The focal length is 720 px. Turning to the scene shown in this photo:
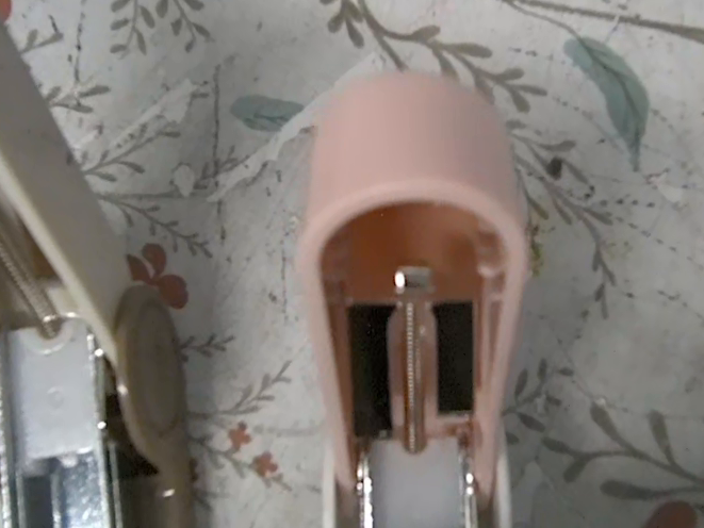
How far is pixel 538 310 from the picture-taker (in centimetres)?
13.0

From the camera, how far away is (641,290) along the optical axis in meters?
0.129

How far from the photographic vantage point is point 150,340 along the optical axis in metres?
0.119

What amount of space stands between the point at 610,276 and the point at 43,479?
9.9 cm

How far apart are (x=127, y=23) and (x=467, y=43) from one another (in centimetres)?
6.7

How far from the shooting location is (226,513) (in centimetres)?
12.8

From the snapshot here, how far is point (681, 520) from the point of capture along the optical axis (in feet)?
0.397

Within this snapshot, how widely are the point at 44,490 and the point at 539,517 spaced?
0.259 feet

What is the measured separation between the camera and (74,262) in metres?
0.099

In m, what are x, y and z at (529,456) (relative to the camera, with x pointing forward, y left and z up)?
(0.125, -0.032, -0.032)

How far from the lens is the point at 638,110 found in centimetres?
13.6

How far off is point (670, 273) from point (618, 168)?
0.021 m

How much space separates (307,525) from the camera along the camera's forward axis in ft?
0.414

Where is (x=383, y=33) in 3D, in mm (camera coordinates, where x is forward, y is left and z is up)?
(143, -7, 43)

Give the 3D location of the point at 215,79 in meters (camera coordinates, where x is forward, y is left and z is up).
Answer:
(0.144, 0.026, 0.034)

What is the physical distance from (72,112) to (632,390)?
4.57 inches

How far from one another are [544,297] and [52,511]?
86mm

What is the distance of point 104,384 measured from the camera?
0.112 metres
